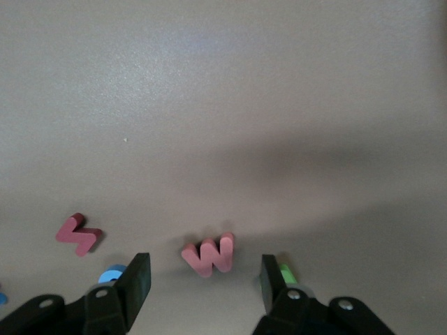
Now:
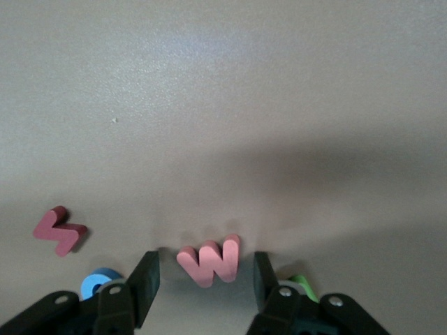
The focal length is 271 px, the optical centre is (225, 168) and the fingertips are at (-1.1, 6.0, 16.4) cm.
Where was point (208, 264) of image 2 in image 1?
[207, 258]
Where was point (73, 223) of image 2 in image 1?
[90, 227]
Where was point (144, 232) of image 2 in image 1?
[152, 233]
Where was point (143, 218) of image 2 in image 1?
[151, 221]
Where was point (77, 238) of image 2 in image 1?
[94, 240]
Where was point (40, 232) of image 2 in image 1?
[61, 236]
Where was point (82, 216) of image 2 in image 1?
[97, 220]
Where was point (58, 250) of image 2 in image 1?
[77, 251]
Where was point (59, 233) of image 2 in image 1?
[78, 236]
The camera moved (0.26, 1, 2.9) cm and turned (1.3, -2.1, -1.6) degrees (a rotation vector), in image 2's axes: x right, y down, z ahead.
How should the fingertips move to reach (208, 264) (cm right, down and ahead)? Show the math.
Same point in image 1: (207, 258)
Lens distortion: small
Without the rotation = (207, 258) rotated by (-1.3, 2.1, 1.6) degrees = (214, 264)
Disparity in x = 214 - 208 = 6 px, too small to triangulate
Depth by eye ~ 15.1 cm
Right of the camera = (x - centre x) * depth / focal length = (208 - 225) * 15.1 / 271 = -0.9 cm
Down from the camera = (y - centre y) * depth / focal length = (264 - 168) * 15.1 / 271 = 5.3 cm
Offset = (right, down, depth) - fingertips = (-0.9, 5.3, 15.1) - (-1.1, 6.0, 16.4) = (0.2, -0.7, -1.3) cm
Between the fingers? yes
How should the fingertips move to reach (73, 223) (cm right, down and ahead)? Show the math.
Same point in image 1: (90, 227)
Lens distortion: small
Without the rotation = (90, 227) rotated by (-1.3, 2.1, 1.6) degrees = (100, 229)
Disparity in x = 100 - 73 = 27 px
Pixels from centre = 100 - 225 = -125 px
Depth = (focal length * move right - pixels from centre * move ahead) / disparity = (271 * 0.26 - (-125) * 2.9) / 27 = (70.46 - (-362.5)) / 27 = 432.96 / 27 = 16.0 cm
Right of the camera = (x - centre x) * depth / focal length = (73 - 225) * 16.0 / 271 = -9.0 cm
Down from the camera = (y - centre y) * depth / focal length = (223 - 168) * 16.0 / 271 = 3.2 cm
Offset = (right, down, depth) - fingertips = (-9.0, 3.2, 16.0) - (-1.1, 6.0, 16.4) = (-7.9, -2.8, -0.4) cm
Between the fingers? no
